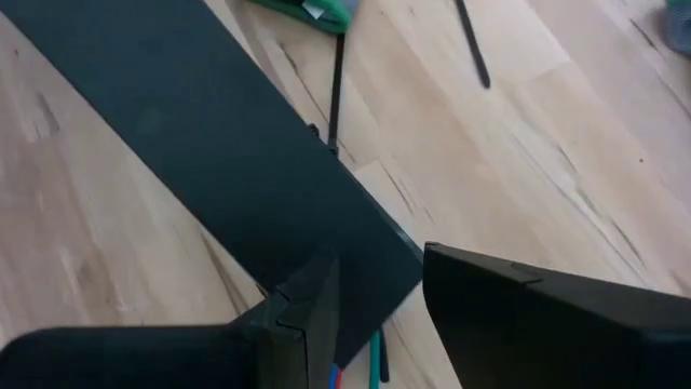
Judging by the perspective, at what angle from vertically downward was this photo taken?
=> 15 degrees
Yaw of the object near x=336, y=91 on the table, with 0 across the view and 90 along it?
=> 87 degrees
